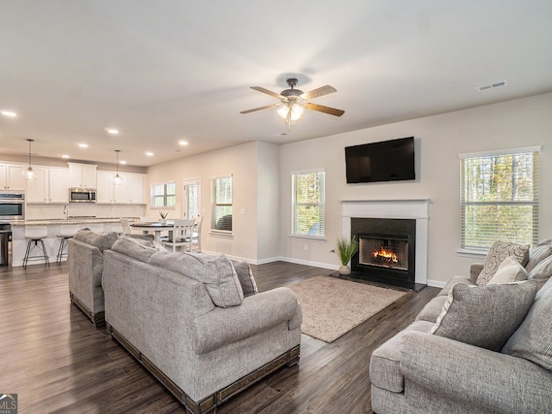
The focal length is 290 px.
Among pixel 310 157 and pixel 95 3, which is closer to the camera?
pixel 95 3

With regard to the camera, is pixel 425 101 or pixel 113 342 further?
pixel 425 101

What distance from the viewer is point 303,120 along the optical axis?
16.6 feet

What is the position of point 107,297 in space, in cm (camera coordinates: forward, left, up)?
(277, 165, -88)

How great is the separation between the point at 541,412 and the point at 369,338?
183 cm

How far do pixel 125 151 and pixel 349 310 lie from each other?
23.2 ft

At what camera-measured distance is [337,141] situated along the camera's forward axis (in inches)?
238

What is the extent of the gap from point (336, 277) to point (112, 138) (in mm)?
5505

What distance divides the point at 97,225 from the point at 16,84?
450 centimetres

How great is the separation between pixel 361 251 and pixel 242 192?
117 inches

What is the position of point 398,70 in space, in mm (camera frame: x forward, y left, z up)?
(3223, -1337, 1502)

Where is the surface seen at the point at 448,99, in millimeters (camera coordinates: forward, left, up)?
(4100, -2391, 1496)

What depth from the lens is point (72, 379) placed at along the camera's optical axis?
2.11 m

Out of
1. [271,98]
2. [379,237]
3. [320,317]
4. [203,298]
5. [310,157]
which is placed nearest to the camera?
[203,298]

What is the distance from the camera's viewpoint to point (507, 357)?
1.32 m

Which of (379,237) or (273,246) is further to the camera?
(273,246)

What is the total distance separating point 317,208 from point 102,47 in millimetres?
4778

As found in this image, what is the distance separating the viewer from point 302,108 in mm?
3310

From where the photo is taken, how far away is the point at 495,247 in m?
2.99

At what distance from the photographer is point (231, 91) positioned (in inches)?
147

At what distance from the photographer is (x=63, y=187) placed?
8.60 m

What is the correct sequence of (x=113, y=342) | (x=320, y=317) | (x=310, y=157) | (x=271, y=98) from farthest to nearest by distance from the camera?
(x=310, y=157) → (x=271, y=98) → (x=320, y=317) → (x=113, y=342)

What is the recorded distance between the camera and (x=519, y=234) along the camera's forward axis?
13.7 feet
